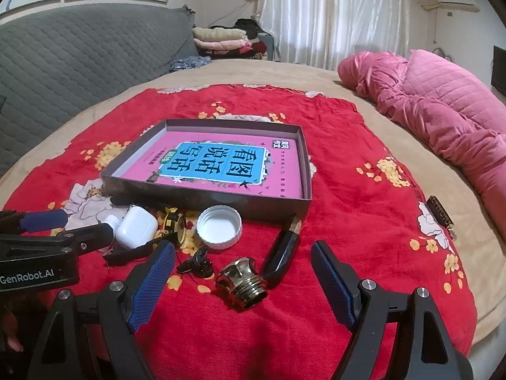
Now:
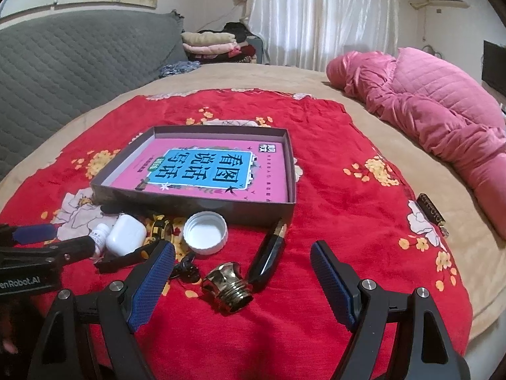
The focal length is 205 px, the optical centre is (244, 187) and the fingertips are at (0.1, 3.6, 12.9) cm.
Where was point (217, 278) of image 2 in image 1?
[232, 273]
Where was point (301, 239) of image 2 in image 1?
[314, 236]
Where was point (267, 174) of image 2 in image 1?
[281, 170]
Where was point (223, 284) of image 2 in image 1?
[239, 279]
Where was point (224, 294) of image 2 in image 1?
[239, 290]
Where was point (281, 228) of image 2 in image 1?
[296, 224]
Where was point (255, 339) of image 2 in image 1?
[266, 336]
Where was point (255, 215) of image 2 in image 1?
[269, 210]
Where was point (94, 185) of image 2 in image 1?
[104, 176]
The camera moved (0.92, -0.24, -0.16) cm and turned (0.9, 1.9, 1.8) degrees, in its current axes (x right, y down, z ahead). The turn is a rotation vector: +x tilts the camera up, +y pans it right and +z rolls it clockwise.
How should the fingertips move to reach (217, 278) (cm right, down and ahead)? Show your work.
In image 1: (232, 273)
Lens distortion: too large to triangulate
Estimated depth ≈ 15.9 cm
Right of the camera ≈ -2.3 cm
Down from the camera ≈ 7.6 cm
Offset = (right, down, depth) − fingertips = (-2.3, 7.6, 15.9) − (0.1, 3.6, 12.9) = (-2.4, 4.0, 3.0) cm
Between the fingers? no
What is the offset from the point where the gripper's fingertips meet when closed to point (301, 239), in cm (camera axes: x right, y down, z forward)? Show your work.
In image 1: (314, 236)
Lens distortion: small
Without the rotation = (314, 236) rotated by (-0.9, -1.9, -1.8) degrees = (308, 237)
Shift in x = 308 − 301 = 7 px, too small to triangulate
Estimated depth ≈ 22.7 cm
Right of the camera ≈ 6.6 cm
Down from the camera ≈ 6.1 cm
Offset = (right, down, depth) − fingertips = (6.6, 6.1, 22.7) − (0.1, 3.6, 12.9) = (6.5, 2.5, 9.8) cm
Between the fingers? no
